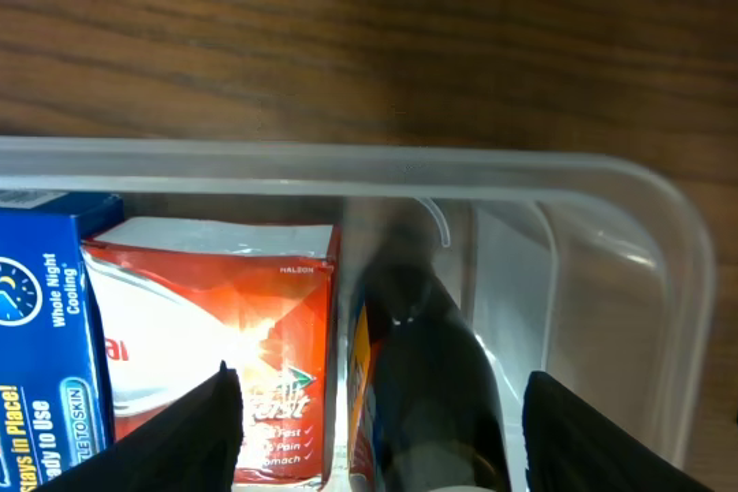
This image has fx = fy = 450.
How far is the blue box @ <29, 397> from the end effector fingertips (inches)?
4.2 inches
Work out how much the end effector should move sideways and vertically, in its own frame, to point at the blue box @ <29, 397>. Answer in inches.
left by 4.0 inches; down by 0.8 inches
